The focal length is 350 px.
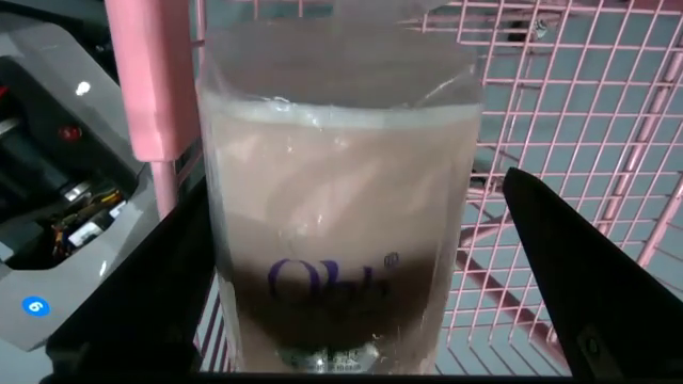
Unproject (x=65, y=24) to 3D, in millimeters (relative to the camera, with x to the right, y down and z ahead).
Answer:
(-399, -250, 525)

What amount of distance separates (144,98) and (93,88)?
54.2 cm

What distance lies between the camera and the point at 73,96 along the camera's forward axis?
1.767ft

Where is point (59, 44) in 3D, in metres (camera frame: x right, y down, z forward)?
(-0.396, -0.213, 0.509)

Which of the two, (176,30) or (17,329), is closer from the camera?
(176,30)

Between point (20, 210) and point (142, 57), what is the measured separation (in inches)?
28.45

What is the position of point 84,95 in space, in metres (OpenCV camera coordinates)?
(-0.382, -0.148, 0.539)

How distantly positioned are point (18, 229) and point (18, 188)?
0.200m

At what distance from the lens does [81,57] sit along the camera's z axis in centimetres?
51.8

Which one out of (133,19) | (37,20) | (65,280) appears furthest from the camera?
(65,280)

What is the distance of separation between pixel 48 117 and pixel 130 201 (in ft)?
0.568

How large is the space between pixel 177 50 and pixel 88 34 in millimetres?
569

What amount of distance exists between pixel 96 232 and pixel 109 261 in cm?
7.9

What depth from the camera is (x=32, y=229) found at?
754 millimetres

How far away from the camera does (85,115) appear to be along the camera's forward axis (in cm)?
55.1

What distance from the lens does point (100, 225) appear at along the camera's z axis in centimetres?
70.4

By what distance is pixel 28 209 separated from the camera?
0.628 metres

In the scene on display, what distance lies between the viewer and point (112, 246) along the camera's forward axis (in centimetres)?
65.8

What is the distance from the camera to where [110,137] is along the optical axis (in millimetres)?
567

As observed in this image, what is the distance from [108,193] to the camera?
73.6cm

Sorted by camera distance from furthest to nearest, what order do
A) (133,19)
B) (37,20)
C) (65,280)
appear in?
1. (65,280)
2. (37,20)
3. (133,19)

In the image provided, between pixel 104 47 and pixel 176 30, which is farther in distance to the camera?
pixel 104 47
